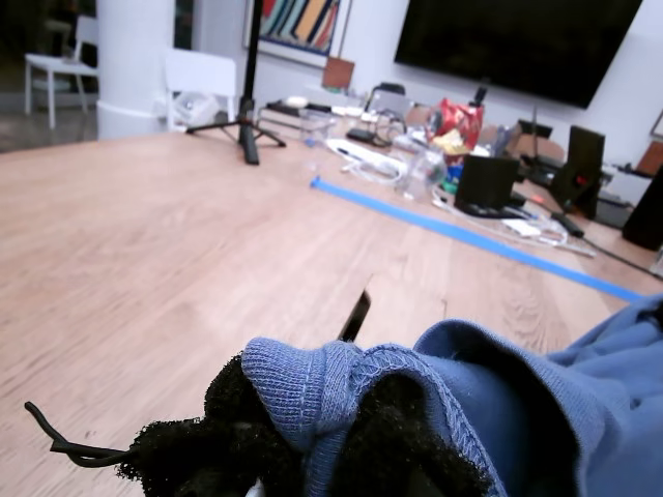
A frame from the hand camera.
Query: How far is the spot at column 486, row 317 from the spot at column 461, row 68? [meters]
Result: 2.808
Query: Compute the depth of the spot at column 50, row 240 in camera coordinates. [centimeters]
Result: 31.8
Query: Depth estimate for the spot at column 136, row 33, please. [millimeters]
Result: 1809
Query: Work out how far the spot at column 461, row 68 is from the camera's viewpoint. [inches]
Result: 104.9
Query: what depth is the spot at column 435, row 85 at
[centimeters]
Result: 285.0
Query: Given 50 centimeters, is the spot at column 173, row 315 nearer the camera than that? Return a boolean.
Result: true
